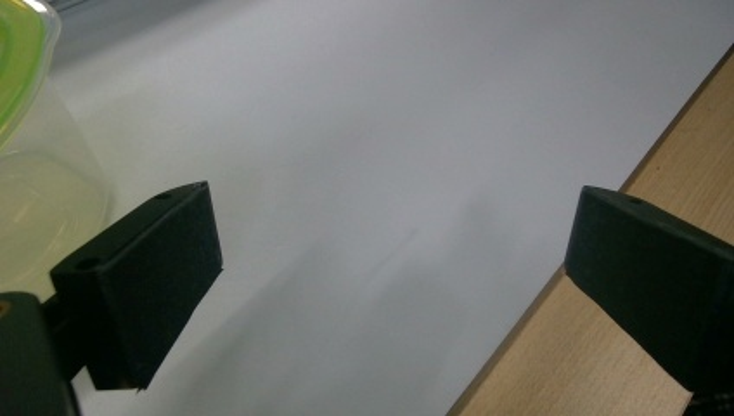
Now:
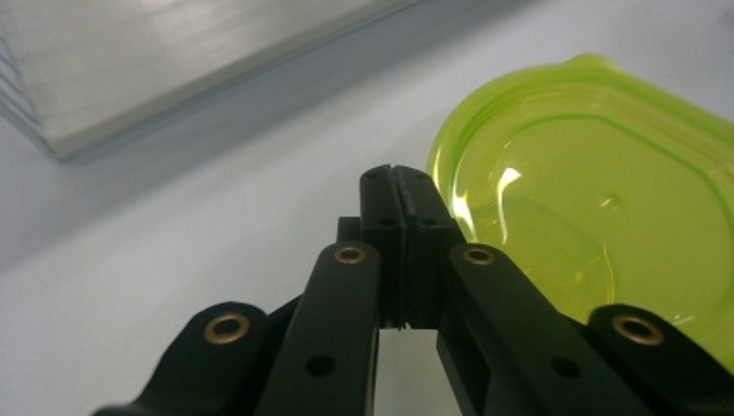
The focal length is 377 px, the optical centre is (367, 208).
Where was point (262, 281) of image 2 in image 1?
[176, 139]
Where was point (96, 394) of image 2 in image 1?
out of view
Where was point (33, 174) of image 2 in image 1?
out of view
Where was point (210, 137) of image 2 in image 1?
[112, 25]
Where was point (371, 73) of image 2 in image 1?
out of view
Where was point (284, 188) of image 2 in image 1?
[196, 61]
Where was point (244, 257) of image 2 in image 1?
[157, 120]
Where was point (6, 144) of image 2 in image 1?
out of view
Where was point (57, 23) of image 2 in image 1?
out of view
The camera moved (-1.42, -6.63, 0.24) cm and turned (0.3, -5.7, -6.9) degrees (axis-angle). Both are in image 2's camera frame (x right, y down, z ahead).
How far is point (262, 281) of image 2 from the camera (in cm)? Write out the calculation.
Match in image 1: (176, 139)
Lens distortion: small
Corrected for the turn = (176, 139) rotated by (-0.3, 5.7, 6.9) degrees = (230, 125)
Shift in y = 125 − 281 = -156 px
Pixels from centre = 125 − 208 = -83 px
Depth = (focal length × move down − pixels from centre × move ahead) / shift = (377 × (-6.63) − (-83) × 0.24) / (-156) = (-2499.51 − (-19.92)) / (-156) = -2479.59 / (-156) = 15.9 cm
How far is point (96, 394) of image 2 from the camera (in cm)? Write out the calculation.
Match in image 1: out of view, so can't triangulate
Depth ≈ 13.6 cm
